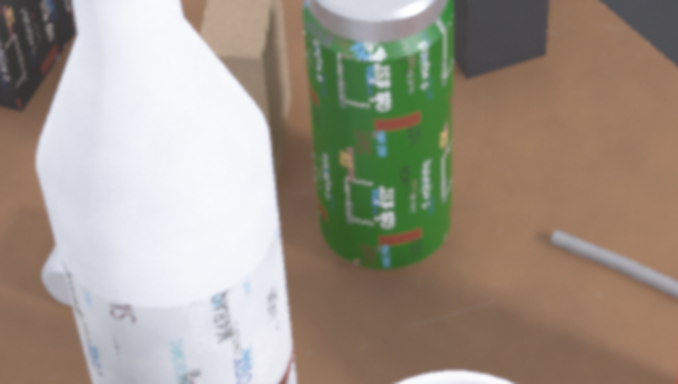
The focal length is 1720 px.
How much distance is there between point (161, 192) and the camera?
53.9 cm

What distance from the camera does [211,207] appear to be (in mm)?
546

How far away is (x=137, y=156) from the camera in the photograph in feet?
1.749

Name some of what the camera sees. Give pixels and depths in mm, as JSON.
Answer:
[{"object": "jar", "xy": [381, 94], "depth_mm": 685}]

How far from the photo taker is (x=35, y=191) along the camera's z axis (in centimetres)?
81.5

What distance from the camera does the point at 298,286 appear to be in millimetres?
768

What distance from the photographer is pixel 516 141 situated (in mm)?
823

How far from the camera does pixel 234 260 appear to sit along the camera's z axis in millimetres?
568

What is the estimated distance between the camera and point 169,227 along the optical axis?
0.543 m
